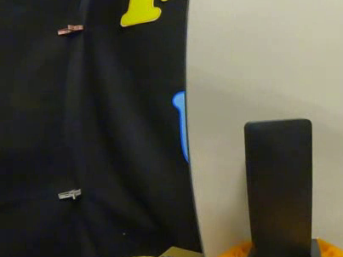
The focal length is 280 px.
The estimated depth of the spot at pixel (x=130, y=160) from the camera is 95.4 centimeters.
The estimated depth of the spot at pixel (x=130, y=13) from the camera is 91.4 centimeters.
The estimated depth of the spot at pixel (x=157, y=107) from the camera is 89.1 centimeters.
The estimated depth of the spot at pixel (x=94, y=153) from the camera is 100.1 centimeters.
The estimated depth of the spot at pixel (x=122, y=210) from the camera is 99.7 centimeters.
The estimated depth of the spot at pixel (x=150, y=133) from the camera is 91.6 centimeters.
